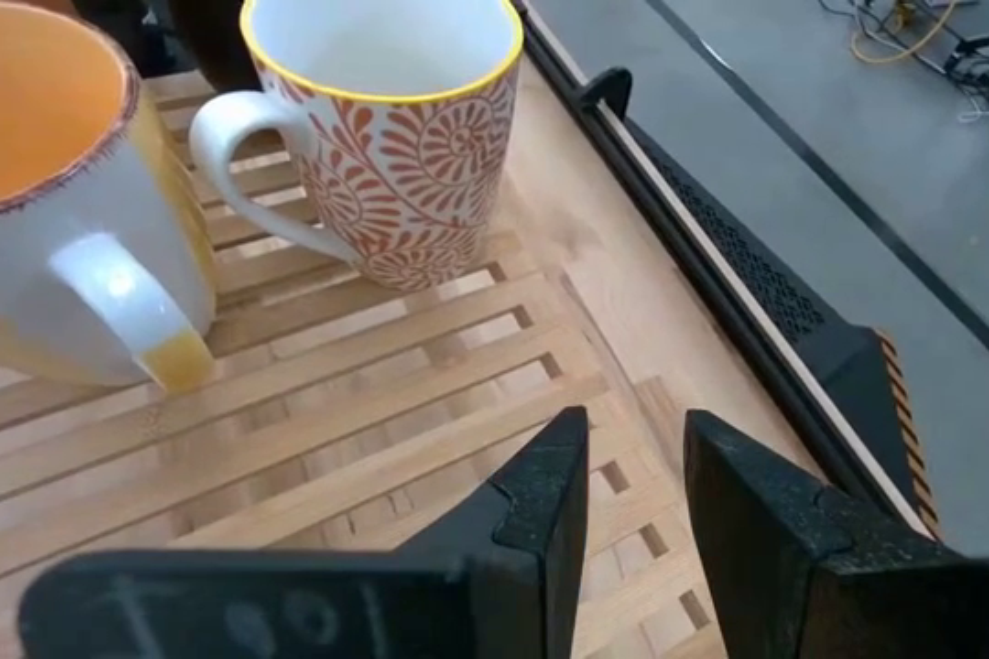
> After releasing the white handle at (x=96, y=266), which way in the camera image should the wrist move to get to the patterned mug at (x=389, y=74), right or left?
right
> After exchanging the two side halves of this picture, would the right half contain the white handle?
yes
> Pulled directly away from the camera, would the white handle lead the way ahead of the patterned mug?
no
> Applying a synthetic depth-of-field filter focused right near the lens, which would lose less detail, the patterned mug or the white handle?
the white handle
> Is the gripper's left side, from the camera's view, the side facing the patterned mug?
yes
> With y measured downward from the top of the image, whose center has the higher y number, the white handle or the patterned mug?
the white handle
